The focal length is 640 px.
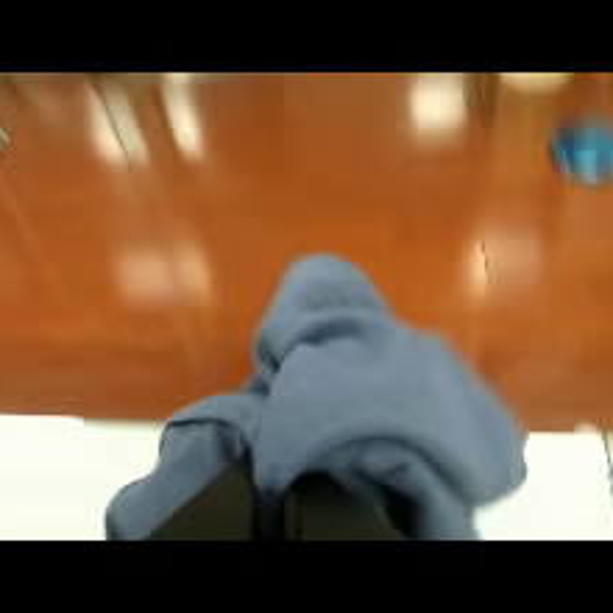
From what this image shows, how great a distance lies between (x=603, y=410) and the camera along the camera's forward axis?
67.0 cm

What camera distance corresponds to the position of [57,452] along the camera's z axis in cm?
72.2

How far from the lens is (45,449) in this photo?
725 mm

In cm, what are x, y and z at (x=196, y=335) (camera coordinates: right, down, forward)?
(-13.0, 3.4, 74.7)

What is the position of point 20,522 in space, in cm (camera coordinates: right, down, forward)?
(-31.2, 23.6, 67.0)

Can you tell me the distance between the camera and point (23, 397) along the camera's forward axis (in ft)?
2.517

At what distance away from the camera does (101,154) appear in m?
0.783

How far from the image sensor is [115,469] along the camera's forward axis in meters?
0.702

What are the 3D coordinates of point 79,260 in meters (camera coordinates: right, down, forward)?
(-0.280, -0.057, 0.775)

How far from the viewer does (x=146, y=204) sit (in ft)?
2.530

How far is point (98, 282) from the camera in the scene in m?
0.770

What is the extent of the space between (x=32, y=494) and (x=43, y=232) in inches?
12.51

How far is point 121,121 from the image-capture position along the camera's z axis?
783 mm
